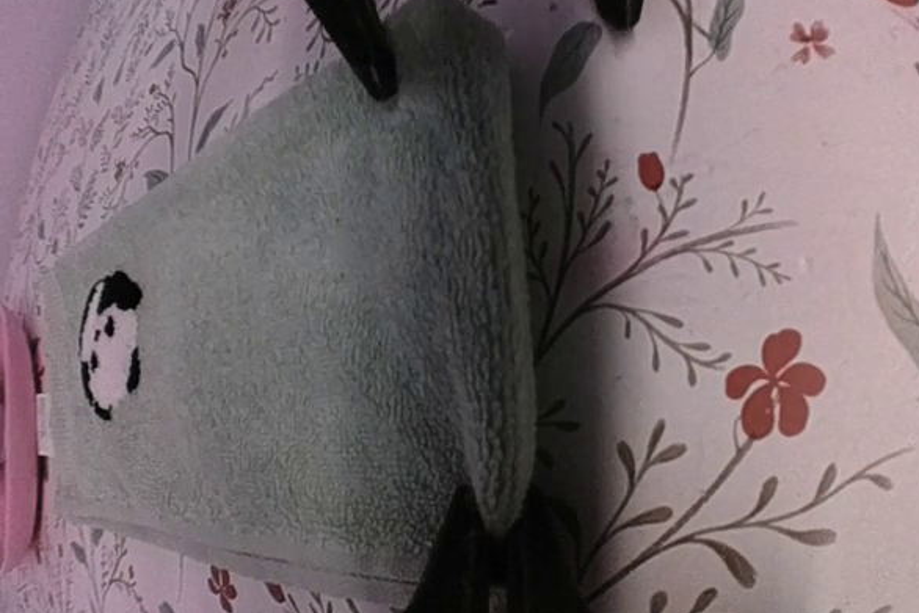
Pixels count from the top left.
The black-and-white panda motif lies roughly 17.8cm from the fingertips.
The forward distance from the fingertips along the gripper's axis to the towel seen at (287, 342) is 4.4cm.
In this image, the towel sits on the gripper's left.
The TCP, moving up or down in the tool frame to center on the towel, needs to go 0.6cm up.
